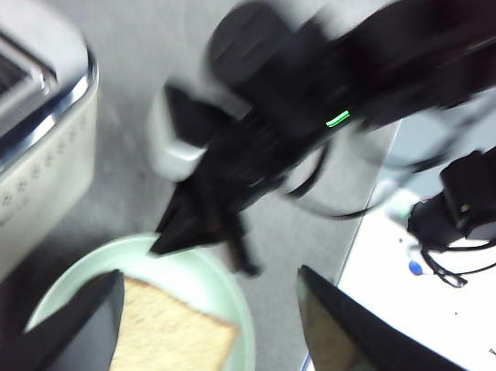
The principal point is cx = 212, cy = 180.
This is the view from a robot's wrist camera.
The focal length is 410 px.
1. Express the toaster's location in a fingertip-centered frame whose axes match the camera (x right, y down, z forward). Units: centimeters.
(-14.9, -10.8, 17.8)
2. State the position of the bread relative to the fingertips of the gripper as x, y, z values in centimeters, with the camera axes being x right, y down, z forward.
(-3.2, 10.6, 21.0)
